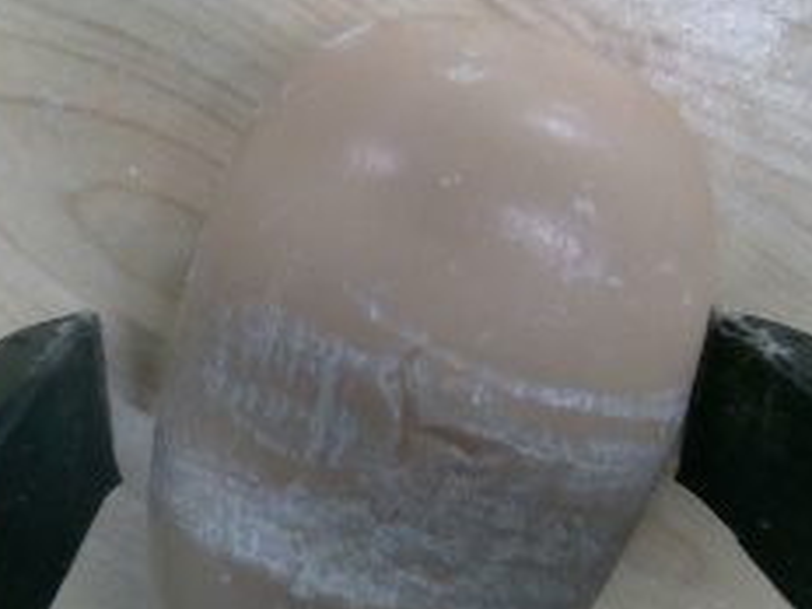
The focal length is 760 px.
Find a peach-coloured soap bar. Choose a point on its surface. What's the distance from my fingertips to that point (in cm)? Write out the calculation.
Where the fingertips would meet: pixel (415, 376), depth ≈ 11.2 cm
Peach-coloured soap bar: pixel (442, 323), depth ≈ 6.9 cm
Ahead = object depth − fingertip depth = 6.9 − 11.2 = -4.3 cm
Right of the fingertips ≈ -0.1 cm
Down from the fingertips ≈ -0.7 cm
Straight-line distance = √(ahead² + right² + down²) = √((-4.3)² + (-0.1)² + (-0.7)²) = 4.4 cm
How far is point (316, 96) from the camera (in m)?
0.072
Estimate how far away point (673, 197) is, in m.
0.072
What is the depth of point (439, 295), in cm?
6.8
